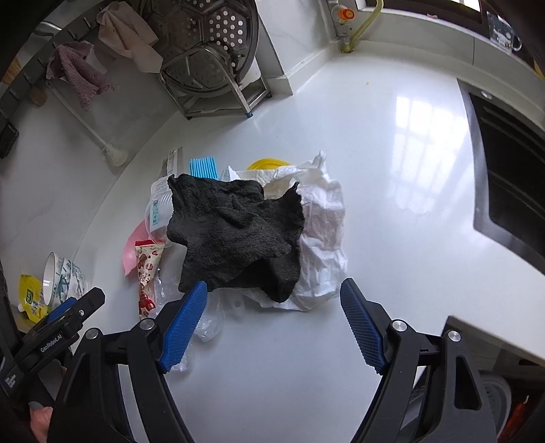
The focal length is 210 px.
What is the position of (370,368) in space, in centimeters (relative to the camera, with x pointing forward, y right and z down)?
(13.2, 8.0, 11.3)

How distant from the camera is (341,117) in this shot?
0.268m

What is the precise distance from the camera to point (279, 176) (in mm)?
196

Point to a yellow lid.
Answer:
(266,164)

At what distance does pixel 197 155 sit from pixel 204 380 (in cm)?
34.7

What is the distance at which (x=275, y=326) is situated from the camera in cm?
17.6

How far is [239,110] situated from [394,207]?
0.314 metres

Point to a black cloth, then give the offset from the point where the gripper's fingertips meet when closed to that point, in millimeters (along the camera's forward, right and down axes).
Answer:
[235, 232], offset (26, -30, -36)

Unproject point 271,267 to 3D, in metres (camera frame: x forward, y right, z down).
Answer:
(0.161, -0.002, 0.027)

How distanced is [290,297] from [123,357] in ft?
0.476

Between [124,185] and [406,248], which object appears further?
[124,185]

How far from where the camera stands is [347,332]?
0.503ft

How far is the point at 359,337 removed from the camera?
8.3 cm

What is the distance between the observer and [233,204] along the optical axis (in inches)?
6.74

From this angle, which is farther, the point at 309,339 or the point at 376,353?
the point at 309,339

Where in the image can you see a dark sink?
(511, 187)

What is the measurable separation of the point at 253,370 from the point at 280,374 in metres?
0.026

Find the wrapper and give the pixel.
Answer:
[146,273]

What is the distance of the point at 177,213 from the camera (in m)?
0.185

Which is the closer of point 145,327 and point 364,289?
point 145,327

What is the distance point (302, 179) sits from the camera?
0.575 ft
